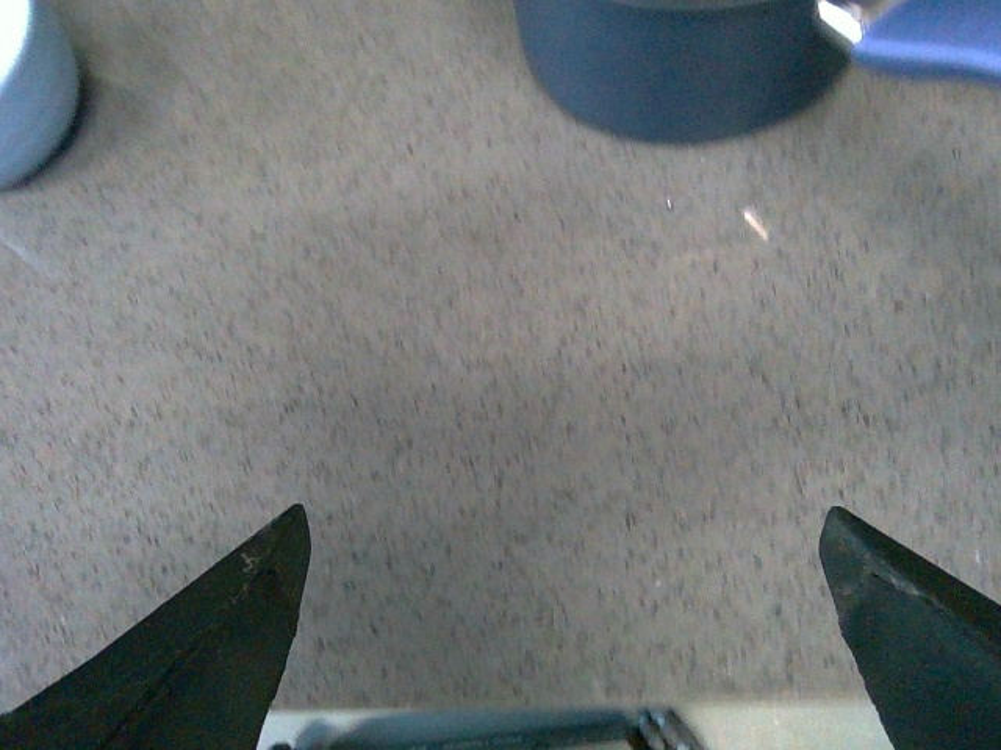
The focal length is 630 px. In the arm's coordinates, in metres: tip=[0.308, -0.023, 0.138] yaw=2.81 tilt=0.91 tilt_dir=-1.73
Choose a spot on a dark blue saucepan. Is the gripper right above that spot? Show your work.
Dark blue saucepan: at (690, 71)
Spot straight below the gripper: (601, 578)
Error right in the picture ~ 0.044 m
Error up in the picture ~ 0.176 m
Picture right, in the arm's axes = (cos(yaw), sin(yaw)) = (cos(2.81), sin(2.81)) = (-0.946, 0.326)
Picture up, in the arm's axes = (-sin(yaw), cos(yaw)) = (-0.326, -0.946)
Move = error right * picture right + error up * picture up = 0.044 * (-0.946, 0.326) + 0.176 * (-0.326, -0.946) = (-0.099, -0.152) m
New position = tip + move = (0.308, -0.023) + (-0.099, -0.152) = (0.209, -0.175) m
Length of the move = sqrt((-0.099)**2 + (-0.152)**2) = 0.181 m
Lined up (within 0.02 m)? 0.181 >= 0.02, so no
